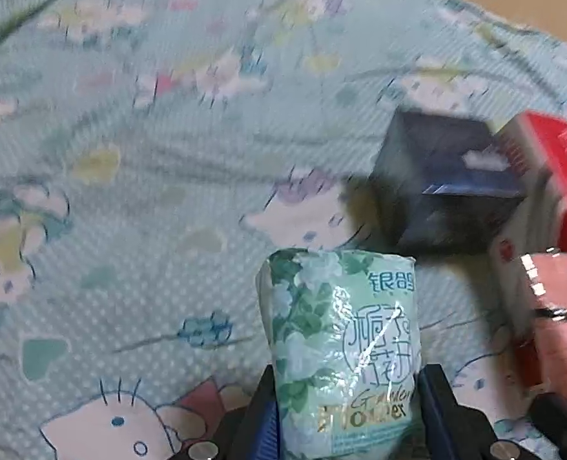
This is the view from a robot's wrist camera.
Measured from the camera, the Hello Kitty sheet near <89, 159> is 25.1 centimeters away.
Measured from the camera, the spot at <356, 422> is 9.4 centimeters away.
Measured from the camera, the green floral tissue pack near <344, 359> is 10.1 centimeters away.
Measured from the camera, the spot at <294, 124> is 29.9 centimeters away.
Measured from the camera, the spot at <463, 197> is 21.4 centimeters away.
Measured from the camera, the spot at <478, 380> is 21.6 centimeters away.
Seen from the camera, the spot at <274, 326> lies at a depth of 11.0 centimeters.
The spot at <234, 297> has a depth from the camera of 21.9 centimeters.
